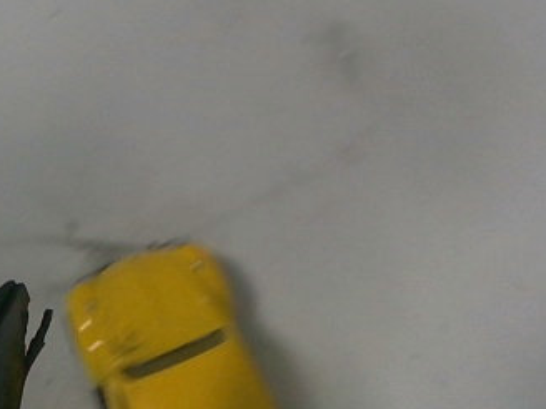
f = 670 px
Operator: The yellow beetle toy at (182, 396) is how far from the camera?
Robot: 16.9cm
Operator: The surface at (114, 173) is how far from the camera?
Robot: 23.5cm
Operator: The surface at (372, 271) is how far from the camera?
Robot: 23.4cm
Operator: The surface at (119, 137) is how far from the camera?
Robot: 24.2cm
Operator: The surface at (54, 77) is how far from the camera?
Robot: 24.9cm
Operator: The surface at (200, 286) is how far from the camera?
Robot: 19.8cm
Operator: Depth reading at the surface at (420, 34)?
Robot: 28.7cm
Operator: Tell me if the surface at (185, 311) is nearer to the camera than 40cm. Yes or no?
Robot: Yes
